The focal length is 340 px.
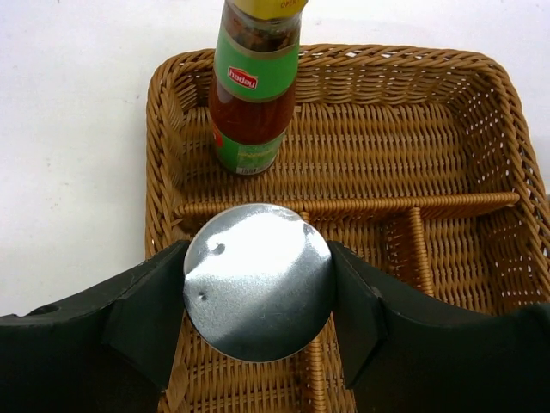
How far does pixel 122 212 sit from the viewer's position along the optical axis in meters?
0.280

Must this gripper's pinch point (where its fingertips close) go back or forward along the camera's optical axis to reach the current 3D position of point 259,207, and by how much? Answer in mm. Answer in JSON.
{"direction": "back", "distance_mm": 23}

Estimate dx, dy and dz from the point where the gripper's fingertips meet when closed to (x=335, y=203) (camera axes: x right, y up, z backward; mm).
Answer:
(52, 22, -86)

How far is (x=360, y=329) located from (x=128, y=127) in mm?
275

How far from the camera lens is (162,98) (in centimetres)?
23.8

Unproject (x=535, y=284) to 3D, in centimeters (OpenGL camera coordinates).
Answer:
(19.9, -5.4, -24.7)

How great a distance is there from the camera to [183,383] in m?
0.237

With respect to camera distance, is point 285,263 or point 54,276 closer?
point 285,263

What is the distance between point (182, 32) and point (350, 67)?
168 millimetres

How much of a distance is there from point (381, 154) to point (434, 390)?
0.900ft

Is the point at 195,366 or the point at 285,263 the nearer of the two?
the point at 285,263

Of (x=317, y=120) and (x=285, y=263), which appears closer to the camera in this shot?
(x=285, y=263)

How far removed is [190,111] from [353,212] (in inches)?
6.46

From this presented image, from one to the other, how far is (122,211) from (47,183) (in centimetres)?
6.7

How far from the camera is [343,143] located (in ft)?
1.005

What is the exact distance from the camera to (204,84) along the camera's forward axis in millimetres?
269

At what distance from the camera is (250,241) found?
0.123 metres

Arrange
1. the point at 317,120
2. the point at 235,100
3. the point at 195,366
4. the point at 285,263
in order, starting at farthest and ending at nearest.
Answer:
1. the point at 317,120
2. the point at 195,366
3. the point at 235,100
4. the point at 285,263

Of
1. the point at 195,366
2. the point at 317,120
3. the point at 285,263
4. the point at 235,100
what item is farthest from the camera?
the point at 317,120

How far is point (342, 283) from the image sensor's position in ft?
0.374

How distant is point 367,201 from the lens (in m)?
0.239

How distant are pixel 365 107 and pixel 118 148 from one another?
0.227m

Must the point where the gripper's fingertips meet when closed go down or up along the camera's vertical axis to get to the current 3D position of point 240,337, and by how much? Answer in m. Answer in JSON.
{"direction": "down", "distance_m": 0.028}

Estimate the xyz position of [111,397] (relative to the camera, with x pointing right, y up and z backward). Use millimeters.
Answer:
(-37, -44, -79)

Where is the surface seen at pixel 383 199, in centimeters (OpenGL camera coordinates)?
(8.3, 0.9, -24.0)

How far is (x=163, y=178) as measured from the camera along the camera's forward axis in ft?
0.746

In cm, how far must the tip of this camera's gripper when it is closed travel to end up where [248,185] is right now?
14.4
